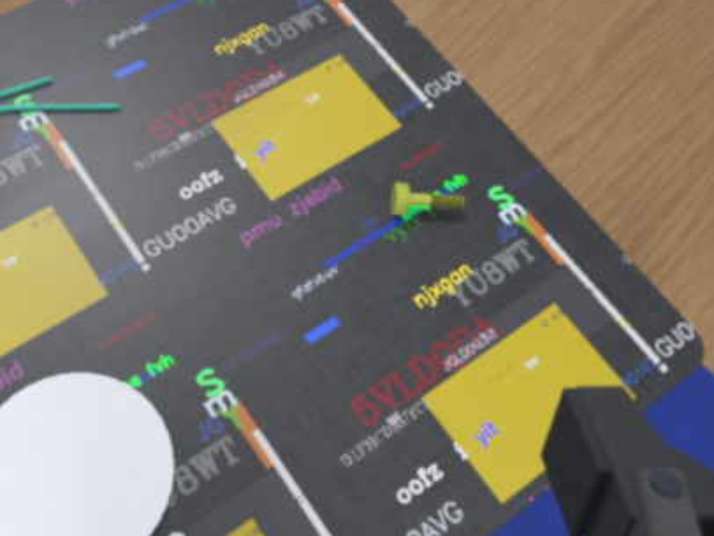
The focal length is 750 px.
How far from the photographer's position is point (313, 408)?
41.5cm

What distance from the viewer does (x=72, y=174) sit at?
448mm

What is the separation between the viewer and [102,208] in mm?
443

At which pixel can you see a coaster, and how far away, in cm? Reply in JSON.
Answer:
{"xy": [71, 477], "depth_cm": 37.5}

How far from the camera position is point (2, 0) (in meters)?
1.319

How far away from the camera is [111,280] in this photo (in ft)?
1.395

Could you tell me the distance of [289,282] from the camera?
17.44 inches
